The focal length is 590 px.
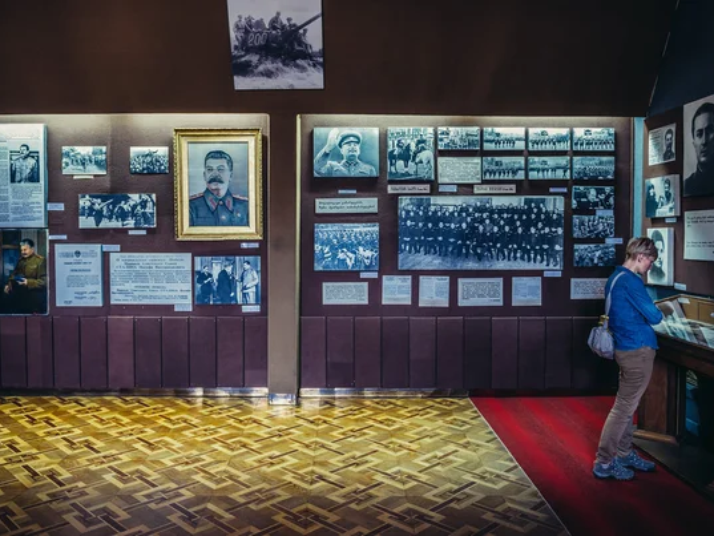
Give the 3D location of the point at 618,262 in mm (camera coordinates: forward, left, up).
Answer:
(6667, -2975, 60)

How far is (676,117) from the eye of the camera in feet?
18.4

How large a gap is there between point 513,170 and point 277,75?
9.04 feet

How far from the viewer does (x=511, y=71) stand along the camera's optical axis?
6.14m

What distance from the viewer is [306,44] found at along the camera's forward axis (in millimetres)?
5972

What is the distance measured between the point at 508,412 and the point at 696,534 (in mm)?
2566

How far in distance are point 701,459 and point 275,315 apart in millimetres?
4176

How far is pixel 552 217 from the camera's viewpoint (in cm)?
659

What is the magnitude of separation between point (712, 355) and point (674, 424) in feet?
4.20

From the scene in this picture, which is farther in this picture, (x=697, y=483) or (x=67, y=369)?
(x=67, y=369)

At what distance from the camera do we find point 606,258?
6.62 metres

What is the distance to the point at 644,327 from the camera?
4102mm

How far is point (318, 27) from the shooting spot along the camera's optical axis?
19.2 feet

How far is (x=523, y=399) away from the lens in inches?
255

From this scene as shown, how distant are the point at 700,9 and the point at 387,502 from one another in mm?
5056

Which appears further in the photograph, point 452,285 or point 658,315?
point 452,285

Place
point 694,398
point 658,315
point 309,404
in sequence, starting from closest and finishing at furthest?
1. point 658,315
2. point 694,398
3. point 309,404

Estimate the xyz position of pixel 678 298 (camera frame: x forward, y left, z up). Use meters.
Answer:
(5.41, -2.97, -0.28)

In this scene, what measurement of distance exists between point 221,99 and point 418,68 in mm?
2103

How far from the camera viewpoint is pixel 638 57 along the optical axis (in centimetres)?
605

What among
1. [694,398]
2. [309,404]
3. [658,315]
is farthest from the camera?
[309,404]

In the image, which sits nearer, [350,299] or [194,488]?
[194,488]

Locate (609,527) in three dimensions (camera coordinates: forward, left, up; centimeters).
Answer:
(359, -154, -158)
